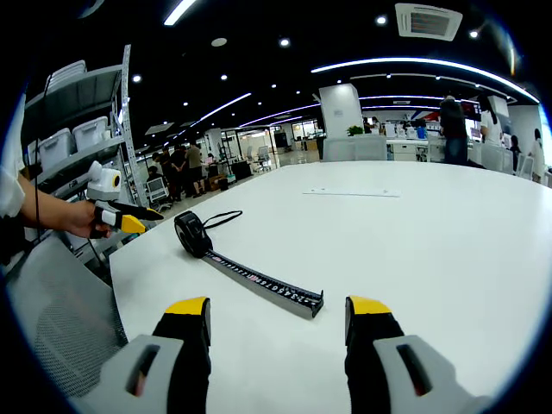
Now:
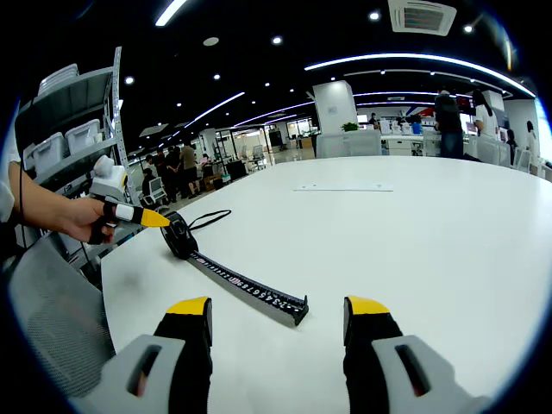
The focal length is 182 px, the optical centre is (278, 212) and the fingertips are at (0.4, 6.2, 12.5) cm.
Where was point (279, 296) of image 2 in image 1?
[296, 291]
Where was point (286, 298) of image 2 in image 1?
[304, 293]
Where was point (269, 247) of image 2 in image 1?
[283, 246]
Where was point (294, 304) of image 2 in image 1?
[312, 298]
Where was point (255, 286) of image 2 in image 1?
[273, 283]
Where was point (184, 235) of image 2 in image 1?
[199, 235]
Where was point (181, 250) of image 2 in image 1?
[196, 249]
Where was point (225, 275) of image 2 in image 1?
[243, 273]
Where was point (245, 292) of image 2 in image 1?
[264, 288]
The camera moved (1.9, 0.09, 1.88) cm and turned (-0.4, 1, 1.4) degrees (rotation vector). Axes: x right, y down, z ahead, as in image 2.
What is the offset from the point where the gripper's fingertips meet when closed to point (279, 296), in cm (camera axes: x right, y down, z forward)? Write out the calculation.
Match in image 1: (296, 291)
Lens distortion: too large to triangulate
Depth by eye ≈ 17.9 cm
Right of the camera ≈ 0.0 cm
Down from the camera ≈ 8.8 cm
Offset = (right, down, depth) − fingertips = (0.0, 8.8, 17.9) − (0.4, 6.2, 12.5) = (-0.4, 2.6, 5.4) cm
Is that point where the fingertips would close? no
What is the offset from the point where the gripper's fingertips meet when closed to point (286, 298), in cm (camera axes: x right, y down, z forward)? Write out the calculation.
Match in image 1: (304, 293)
Lens distortion: too large to triangulate
Depth by eye ≈ 17.2 cm
Right of the camera ≈ 0.8 cm
Down from the camera ≈ 8.8 cm
Offset = (right, down, depth) − fingertips = (0.8, 8.8, 17.2) − (0.4, 6.2, 12.5) = (0.4, 2.6, 4.7) cm
Is that point where the fingertips would close? no
